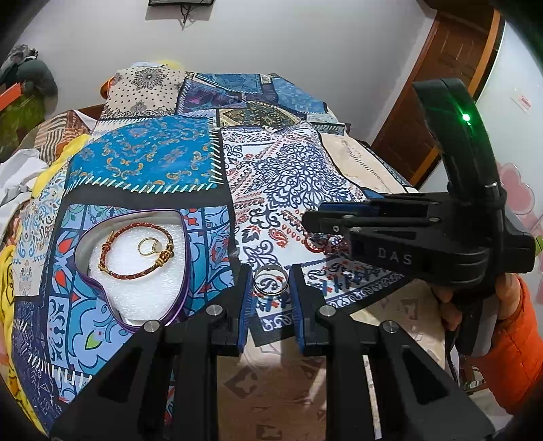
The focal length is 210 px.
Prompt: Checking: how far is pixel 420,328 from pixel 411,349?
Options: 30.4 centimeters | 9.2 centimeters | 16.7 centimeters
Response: 9.2 centimeters

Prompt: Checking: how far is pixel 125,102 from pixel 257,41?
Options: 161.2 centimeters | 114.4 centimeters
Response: 114.4 centimeters

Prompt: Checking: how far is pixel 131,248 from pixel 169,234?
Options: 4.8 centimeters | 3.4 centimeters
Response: 3.4 centimeters

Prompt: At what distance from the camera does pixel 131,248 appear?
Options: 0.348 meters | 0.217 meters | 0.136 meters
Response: 0.136 meters

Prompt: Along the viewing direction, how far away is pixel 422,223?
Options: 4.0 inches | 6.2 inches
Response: 4.0 inches

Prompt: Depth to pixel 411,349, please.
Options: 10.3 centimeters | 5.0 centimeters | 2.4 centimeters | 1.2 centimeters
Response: 5.0 centimeters

